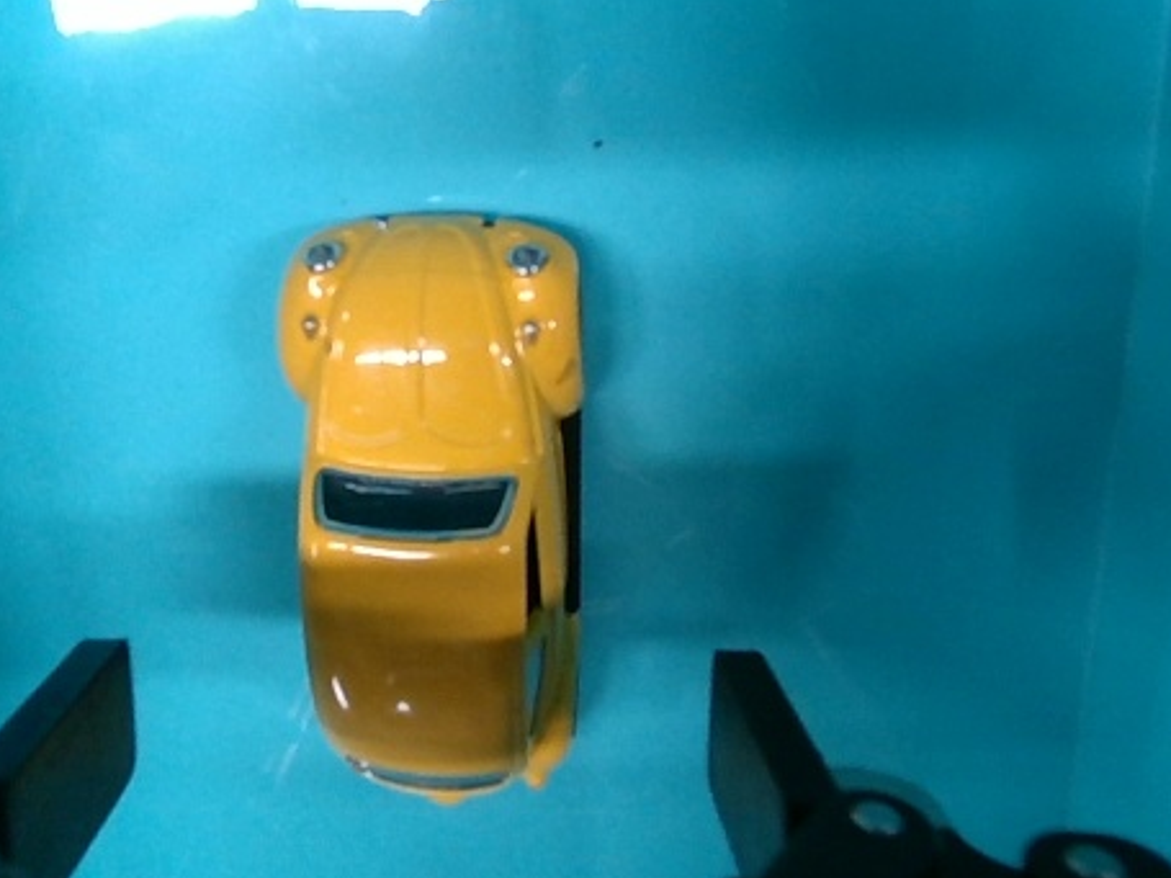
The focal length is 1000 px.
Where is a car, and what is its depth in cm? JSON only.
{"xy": [431, 526], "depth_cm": 14.6}
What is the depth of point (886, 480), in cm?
17.2
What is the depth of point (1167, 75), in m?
0.147
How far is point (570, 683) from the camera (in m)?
0.172
